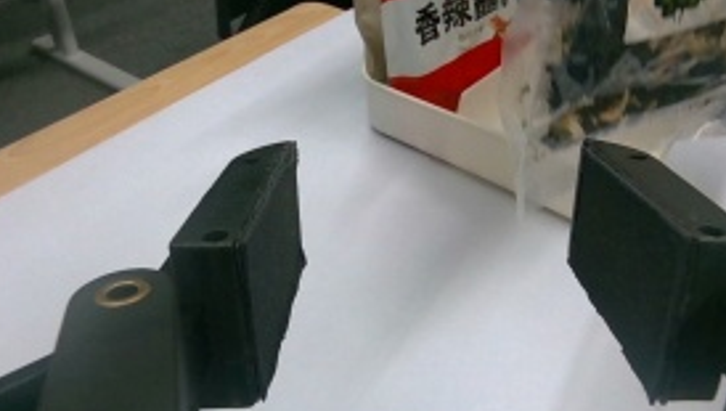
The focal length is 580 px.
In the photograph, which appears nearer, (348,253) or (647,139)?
(647,139)

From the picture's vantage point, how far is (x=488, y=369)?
30.6 centimetres

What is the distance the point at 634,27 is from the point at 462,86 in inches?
8.98

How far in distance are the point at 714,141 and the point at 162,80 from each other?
497 millimetres

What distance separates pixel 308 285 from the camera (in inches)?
13.63

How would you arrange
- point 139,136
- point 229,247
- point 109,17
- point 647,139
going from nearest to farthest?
point 229,247
point 647,139
point 139,136
point 109,17

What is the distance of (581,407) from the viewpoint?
291 millimetres

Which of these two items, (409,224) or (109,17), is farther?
(109,17)

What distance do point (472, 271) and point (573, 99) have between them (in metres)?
0.156

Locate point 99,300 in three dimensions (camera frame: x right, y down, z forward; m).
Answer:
(-0.033, 0.012, 0.075)

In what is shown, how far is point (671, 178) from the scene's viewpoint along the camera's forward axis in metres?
0.090

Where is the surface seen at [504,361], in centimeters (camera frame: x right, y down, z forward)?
(7.8, 8.6, 31.1)

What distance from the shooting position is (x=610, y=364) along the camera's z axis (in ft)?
1.021

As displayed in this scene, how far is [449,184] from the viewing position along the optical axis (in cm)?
42.3

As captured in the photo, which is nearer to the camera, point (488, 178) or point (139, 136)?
point (488, 178)

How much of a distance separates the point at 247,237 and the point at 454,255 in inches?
11.79

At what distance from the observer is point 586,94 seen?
23.0cm

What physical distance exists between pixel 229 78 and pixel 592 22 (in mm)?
373

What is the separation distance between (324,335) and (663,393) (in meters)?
0.250

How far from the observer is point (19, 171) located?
1.433 feet

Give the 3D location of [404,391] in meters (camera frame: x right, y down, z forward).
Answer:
(0.021, 0.096, 0.295)

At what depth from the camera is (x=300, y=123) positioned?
47.4cm

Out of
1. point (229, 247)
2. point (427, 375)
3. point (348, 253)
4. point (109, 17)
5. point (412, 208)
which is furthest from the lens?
point (109, 17)
